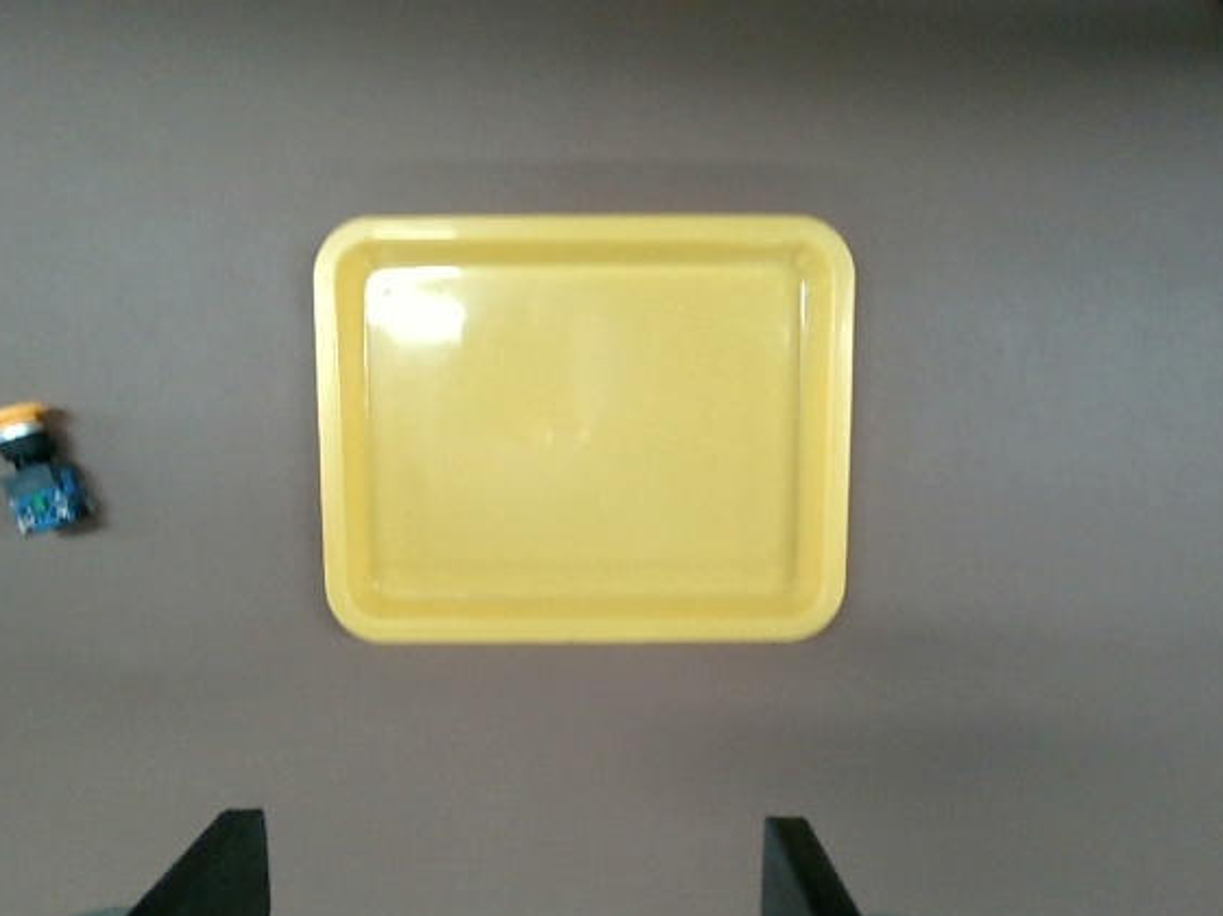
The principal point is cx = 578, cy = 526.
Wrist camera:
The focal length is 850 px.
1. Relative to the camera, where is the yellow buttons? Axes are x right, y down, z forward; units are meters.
(-0.345, -0.038, 0.532)
